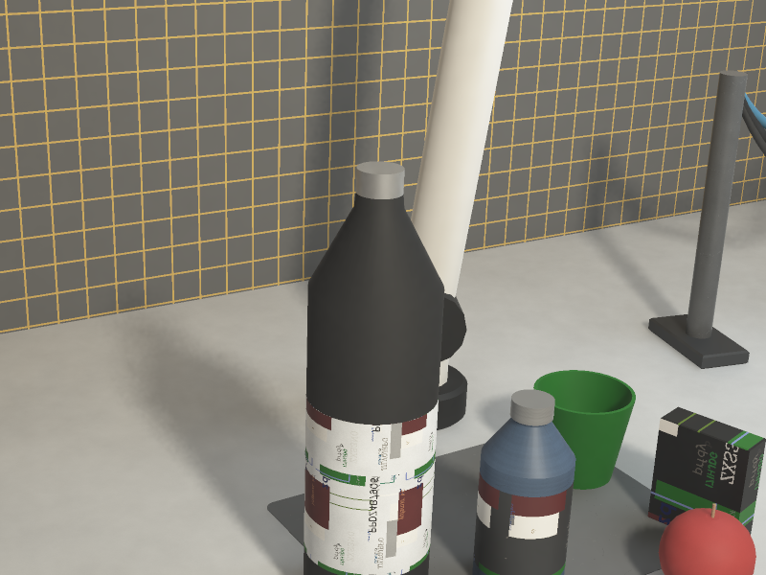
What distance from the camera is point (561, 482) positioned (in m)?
0.874

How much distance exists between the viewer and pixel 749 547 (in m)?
0.891

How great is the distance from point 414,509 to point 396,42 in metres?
0.724

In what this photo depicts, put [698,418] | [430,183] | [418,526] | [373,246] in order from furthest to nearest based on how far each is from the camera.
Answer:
1. [430,183]
2. [698,418]
3. [418,526]
4. [373,246]

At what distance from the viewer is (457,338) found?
1.113 m

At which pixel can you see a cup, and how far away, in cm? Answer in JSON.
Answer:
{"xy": [590, 429], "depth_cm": 102.1}

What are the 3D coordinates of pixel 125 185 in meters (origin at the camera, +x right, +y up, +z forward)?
(-0.266, 0.105, 1.322)

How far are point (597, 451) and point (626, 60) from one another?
73.3 cm

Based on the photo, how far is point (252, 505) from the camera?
1.012 meters

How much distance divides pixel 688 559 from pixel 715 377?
414 millimetres

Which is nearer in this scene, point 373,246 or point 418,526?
point 373,246

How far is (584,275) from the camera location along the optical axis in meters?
1.526

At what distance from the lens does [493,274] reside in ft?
4.981

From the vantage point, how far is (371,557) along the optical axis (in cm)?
84.6

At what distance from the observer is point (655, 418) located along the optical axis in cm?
118.0

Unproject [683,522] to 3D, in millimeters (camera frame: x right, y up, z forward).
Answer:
(212, -166, 902)

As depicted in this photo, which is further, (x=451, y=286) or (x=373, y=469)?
(x=451, y=286)

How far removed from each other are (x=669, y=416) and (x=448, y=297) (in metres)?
0.222
